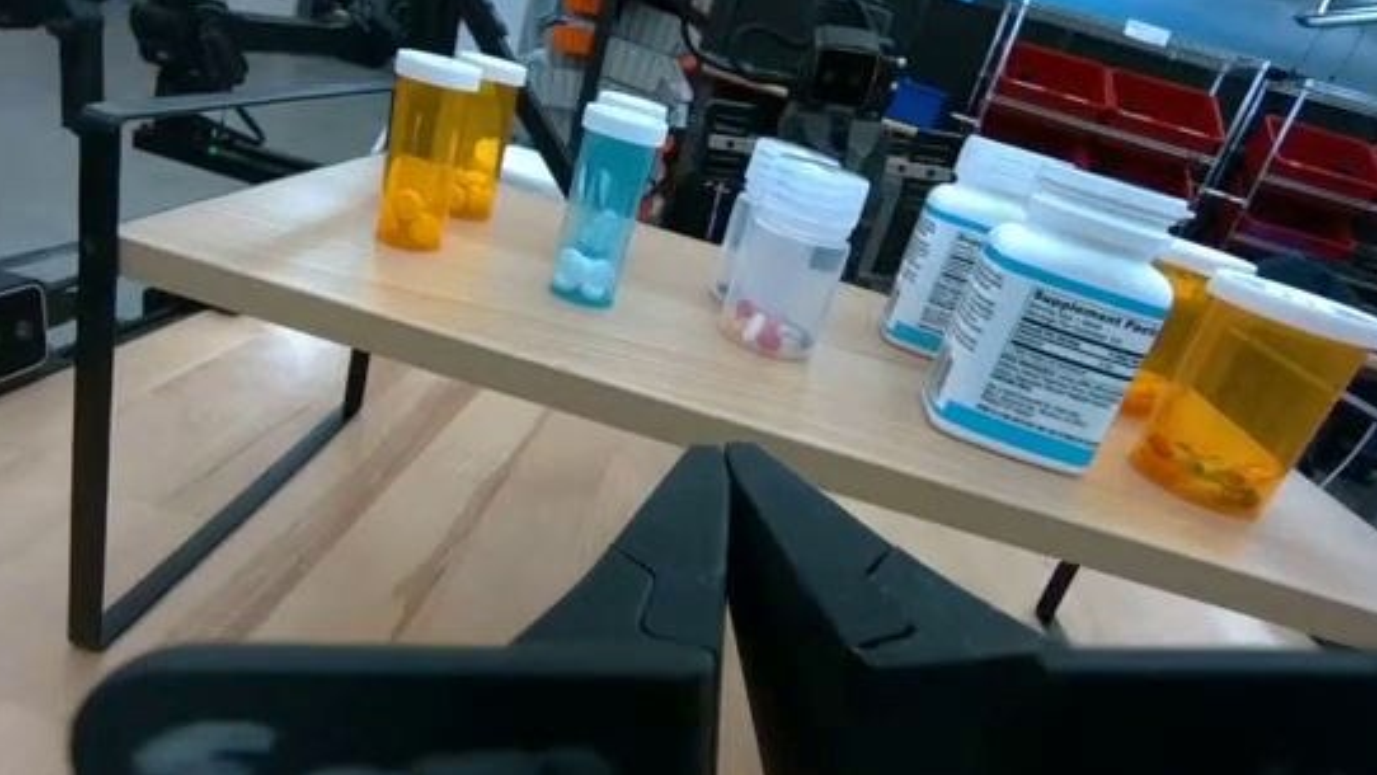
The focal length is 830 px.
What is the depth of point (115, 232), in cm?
21.7
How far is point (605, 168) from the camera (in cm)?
25.2
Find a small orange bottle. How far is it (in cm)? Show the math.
Location: (435, 97)
Endpoints: (390, 144), (459, 162)
Apparent size = √((459 - 390)² + (162 - 144)²) = 71 px
True size ≈ 2.3 cm
Distance from the camera = focal length × true size / apparent size = 830 × 2.3 / 71 = 26.9 cm
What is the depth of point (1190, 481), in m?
0.246
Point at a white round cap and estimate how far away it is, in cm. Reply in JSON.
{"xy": [1299, 308], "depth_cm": 22.5}
